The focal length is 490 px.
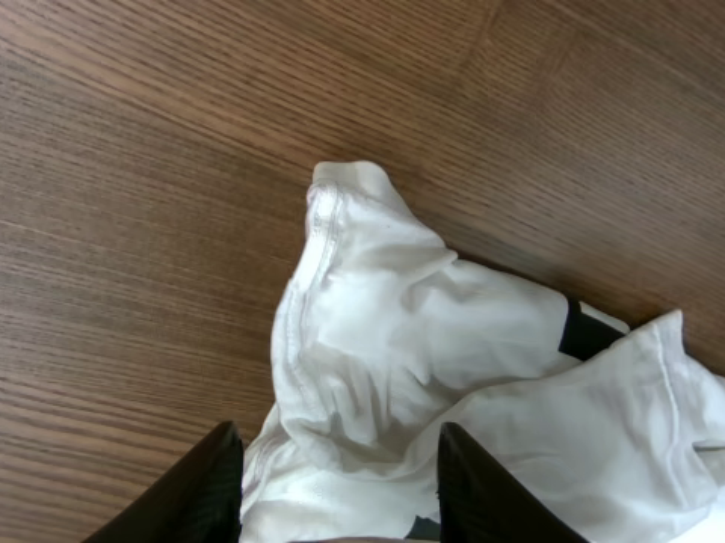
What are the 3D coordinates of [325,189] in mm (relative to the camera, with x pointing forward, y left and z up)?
(189, 15, 32)

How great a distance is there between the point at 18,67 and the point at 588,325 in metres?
0.263

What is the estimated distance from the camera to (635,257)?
0.830 ft

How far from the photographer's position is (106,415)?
8.27 inches

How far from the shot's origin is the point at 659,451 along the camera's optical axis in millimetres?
277

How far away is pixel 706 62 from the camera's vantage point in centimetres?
22.5

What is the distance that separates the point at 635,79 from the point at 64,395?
0.283 metres

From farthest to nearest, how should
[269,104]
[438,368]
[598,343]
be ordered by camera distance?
[598,343] → [438,368] → [269,104]

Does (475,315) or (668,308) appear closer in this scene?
(475,315)

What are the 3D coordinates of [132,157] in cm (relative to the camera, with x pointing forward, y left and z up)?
(17.8, 8.5, 4.2)

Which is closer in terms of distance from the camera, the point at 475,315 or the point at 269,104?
the point at 269,104

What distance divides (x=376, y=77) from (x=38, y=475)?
0.741ft

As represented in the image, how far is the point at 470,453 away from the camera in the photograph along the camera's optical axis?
7.9 centimetres

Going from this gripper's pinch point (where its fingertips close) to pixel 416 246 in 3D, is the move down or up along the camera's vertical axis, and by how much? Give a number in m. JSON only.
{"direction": "up", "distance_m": 0.045}

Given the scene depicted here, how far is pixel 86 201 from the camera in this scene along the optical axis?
17.9cm

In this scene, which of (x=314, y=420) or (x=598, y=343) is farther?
(x=598, y=343)

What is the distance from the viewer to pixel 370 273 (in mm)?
203

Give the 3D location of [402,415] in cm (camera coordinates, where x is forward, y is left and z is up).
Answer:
(22.7, -1.8, -6.7)

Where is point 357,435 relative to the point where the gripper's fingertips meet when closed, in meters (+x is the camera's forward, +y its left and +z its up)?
(0.126, -0.002, -0.040)

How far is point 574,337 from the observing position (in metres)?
0.247

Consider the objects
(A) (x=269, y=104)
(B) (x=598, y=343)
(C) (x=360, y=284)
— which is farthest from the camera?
(B) (x=598, y=343)

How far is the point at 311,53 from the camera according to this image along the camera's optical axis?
0.182 metres

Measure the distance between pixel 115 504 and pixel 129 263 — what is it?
0.123 meters

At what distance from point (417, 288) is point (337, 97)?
0.086m

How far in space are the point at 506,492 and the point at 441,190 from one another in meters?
0.161

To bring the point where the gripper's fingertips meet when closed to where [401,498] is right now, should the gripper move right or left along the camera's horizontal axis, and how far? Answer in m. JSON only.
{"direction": "right", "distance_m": 0.022}

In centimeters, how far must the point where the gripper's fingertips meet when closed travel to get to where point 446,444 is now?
2.1
